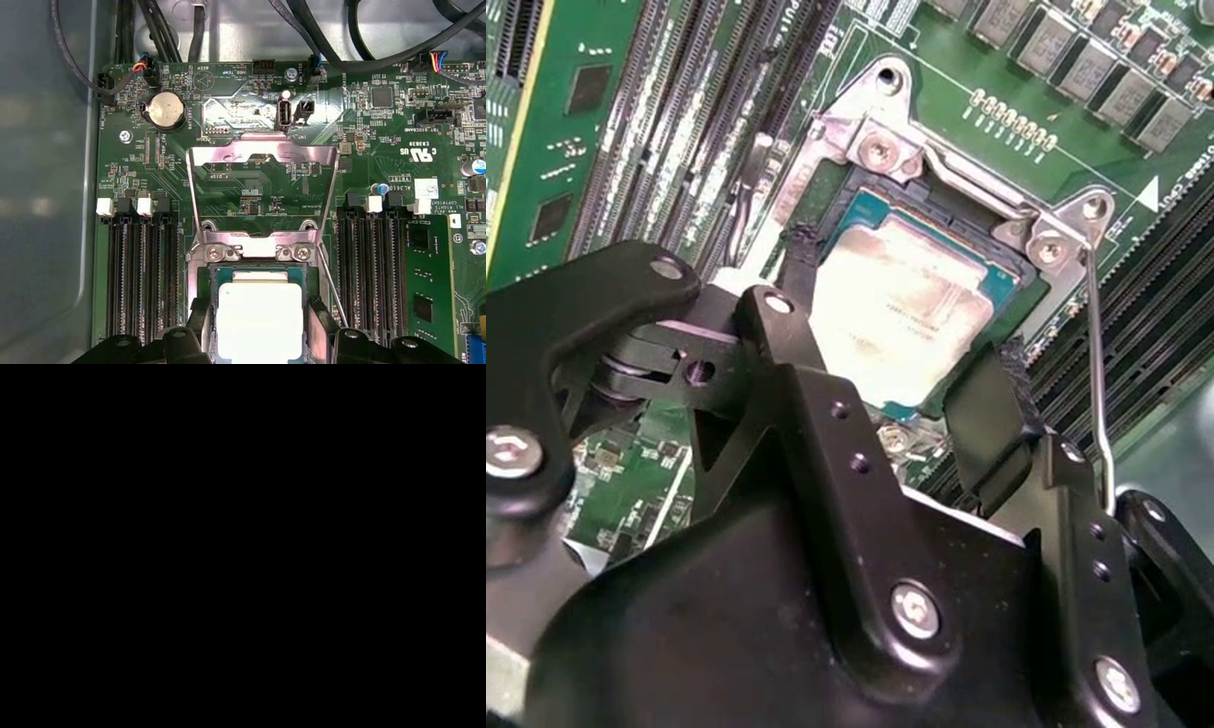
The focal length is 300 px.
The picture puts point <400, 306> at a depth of 6 in.
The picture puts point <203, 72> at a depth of 7 in.
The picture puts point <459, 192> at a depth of 7 in.
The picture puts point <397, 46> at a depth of 7 in.
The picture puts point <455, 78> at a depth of 6 in.
